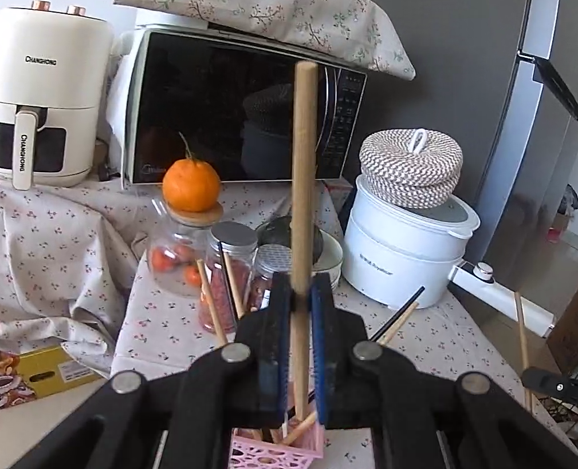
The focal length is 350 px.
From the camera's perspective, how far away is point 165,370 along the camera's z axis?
380 millimetres

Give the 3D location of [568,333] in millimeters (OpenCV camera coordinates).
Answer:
(975, 386, 921)

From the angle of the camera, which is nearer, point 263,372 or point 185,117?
point 263,372

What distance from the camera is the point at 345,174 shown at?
917mm

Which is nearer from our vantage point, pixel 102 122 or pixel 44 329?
pixel 44 329

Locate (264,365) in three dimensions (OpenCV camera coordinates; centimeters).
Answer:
(-0.6, 3.2, 8.3)

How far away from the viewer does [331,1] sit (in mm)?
510

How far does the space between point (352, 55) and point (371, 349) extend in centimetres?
62.8

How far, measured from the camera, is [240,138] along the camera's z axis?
592 millimetres

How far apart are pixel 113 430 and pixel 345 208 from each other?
2.941 ft

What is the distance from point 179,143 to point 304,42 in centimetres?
27.0

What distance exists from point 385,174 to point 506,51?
42.6 cm

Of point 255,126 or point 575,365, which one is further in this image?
point 575,365

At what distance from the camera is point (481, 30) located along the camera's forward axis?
1.914 ft

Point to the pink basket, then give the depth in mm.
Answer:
(272, 462), 253 mm

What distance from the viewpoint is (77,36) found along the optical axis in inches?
15.68

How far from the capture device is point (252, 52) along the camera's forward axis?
0.51 metres

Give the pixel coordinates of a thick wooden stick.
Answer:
[302, 190]

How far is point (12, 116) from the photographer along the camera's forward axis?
39.1cm
